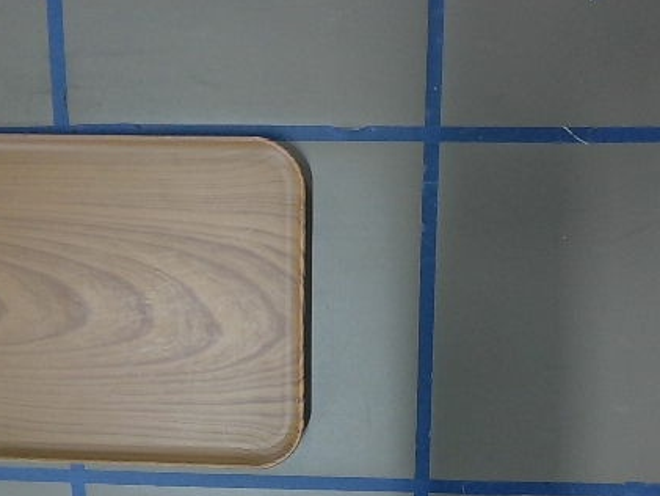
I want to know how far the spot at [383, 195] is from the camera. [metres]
0.475 m
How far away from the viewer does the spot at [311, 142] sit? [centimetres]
47.3 cm
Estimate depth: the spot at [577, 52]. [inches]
18.0 in
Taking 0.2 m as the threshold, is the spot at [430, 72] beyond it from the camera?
yes
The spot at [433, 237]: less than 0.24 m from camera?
no
